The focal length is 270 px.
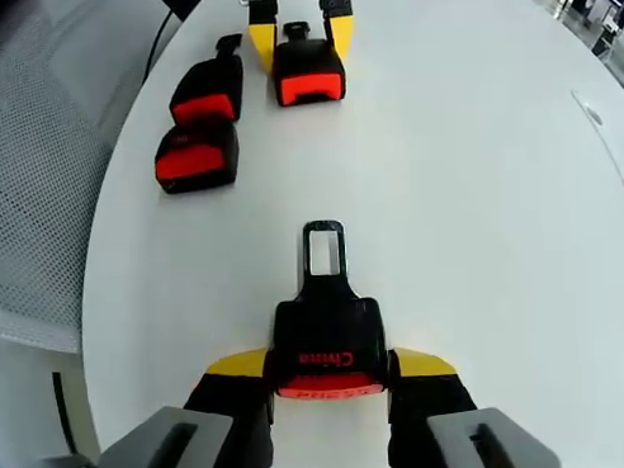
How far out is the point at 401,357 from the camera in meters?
0.09

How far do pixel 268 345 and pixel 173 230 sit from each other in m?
0.09

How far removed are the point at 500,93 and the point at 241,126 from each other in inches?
10.52

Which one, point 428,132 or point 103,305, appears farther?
point 428,132

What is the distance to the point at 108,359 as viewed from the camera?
120 millimetres

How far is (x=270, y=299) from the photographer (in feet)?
0.45

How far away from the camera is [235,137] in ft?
0.51

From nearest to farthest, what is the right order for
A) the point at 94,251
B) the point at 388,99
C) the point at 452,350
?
the point at 452,350
the point at 94,251
the point at 388,99

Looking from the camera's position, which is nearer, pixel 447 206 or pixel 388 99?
pixel 447 206

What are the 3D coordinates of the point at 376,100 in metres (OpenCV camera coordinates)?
(0.050, -0.106, 0.191)

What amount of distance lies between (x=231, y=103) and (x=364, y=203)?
113 mm

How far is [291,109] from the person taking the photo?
0.615 feet

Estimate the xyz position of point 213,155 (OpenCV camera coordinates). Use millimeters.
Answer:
(-56, -45, 142)

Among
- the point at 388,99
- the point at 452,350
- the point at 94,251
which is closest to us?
the point at 452,350

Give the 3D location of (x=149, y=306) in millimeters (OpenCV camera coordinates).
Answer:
(-97, 42, 135)

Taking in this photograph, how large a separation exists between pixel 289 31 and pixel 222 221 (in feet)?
0.71

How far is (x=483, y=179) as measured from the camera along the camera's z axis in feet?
0.54

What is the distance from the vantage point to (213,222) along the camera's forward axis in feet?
0.50

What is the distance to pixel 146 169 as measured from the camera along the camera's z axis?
173 millimetres

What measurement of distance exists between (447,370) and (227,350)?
0.345ft

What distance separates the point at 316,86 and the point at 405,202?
4.02 inches

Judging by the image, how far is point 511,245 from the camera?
0.14 m

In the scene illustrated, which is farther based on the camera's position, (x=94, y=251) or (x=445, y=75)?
(x=445, y=75)
